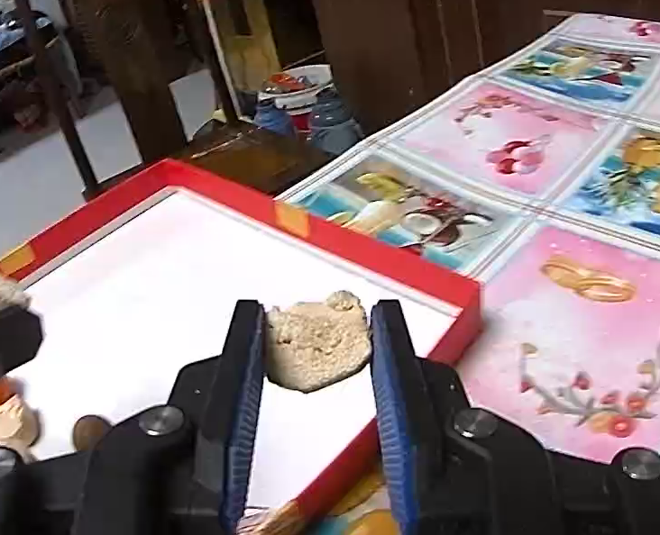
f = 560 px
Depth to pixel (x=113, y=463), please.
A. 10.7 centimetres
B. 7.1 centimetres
B. 7.1 centimetres
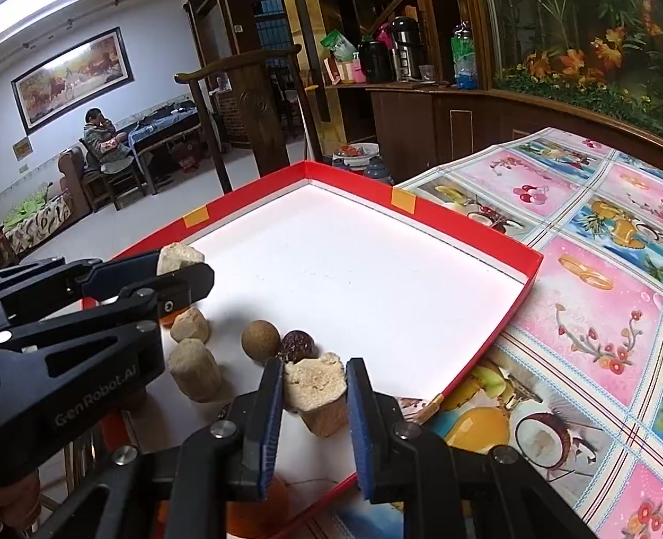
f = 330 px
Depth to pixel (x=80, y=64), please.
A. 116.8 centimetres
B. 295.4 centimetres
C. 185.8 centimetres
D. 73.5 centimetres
B. 295.4 centimetres
